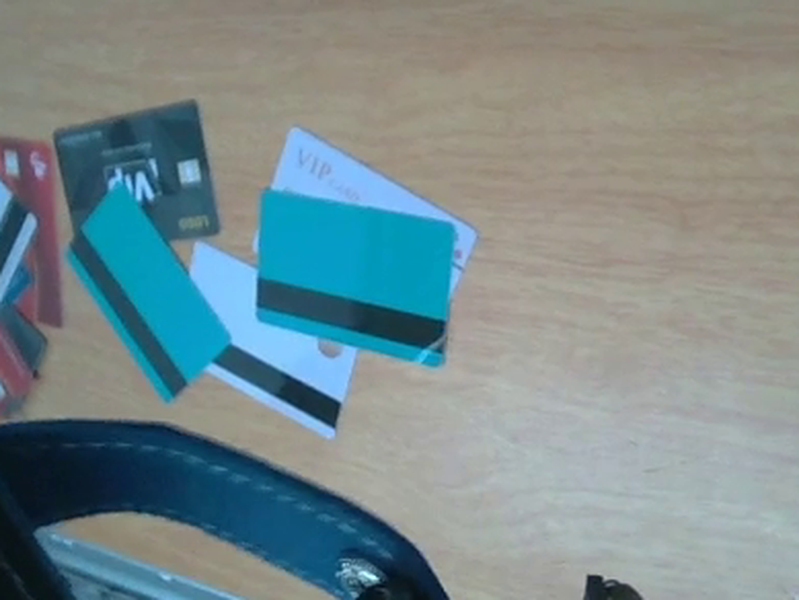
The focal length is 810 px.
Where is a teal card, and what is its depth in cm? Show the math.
Pixel: (350, 274)
Endpoints: (341, 342), (366, 207)
Size in the image = sqrt((366 - 341)^2 + (342 - 207)^2) = 137 px
Actual size: about 5.4 cm
Depth = focal length * actual size / size in the image = 810 * 5.4 / 137 = 31.9 cm
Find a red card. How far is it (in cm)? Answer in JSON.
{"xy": [21, 161], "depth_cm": 36.4}
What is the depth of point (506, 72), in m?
0.263
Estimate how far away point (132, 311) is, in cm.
35.6
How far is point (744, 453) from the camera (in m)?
0.259
